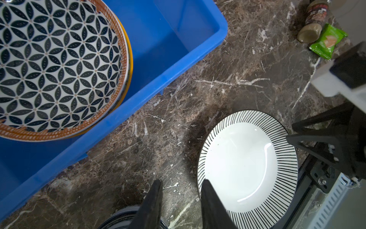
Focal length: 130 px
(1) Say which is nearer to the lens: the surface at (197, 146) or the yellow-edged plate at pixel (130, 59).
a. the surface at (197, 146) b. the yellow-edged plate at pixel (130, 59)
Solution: b.
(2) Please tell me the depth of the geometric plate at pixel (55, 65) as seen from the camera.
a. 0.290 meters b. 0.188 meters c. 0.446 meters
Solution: b.
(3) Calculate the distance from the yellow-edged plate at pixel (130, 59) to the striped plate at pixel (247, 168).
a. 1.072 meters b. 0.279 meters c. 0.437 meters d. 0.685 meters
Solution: b.
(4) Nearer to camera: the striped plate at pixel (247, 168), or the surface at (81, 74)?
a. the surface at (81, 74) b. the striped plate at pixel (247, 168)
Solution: a.
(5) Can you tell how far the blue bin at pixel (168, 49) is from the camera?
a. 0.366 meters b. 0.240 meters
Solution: b.
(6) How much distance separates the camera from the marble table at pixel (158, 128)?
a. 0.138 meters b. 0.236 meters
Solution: b.
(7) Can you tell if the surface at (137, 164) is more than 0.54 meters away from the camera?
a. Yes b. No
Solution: b.
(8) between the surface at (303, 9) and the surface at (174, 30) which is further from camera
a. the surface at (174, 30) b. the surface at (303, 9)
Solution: b.
